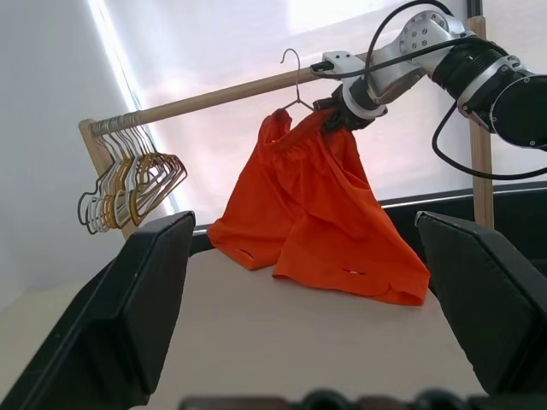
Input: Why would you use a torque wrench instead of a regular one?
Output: It lets you tighten a fastener to a set torque so you don't over- or under-tighten it.
Input: I'd like the distance from the camera to the orange shorts near (319, 200).
Output: approx. 0.578 m
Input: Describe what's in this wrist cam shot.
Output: A robot arm is by a wooden rail with a bright orange-red garment at its gripper and a bunch of hangers at the left end, with dark gripper fingers in the foreground.
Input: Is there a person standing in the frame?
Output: No, nobody visible.
Input: Estimate the camera's range to the spot at pixel (148, 347).
Output: approx. 0.069 m
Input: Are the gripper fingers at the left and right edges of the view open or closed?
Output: Open, spread apart.
Input: How far back from the lens is the spot at pixel (418, 292)?
Output: approx. 0.424 m
Input: How far into the scene is the spot at pixel (95, 346), counting from the camera?
Output: approx. 0.060 m
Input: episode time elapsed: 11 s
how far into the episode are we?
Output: 11 s
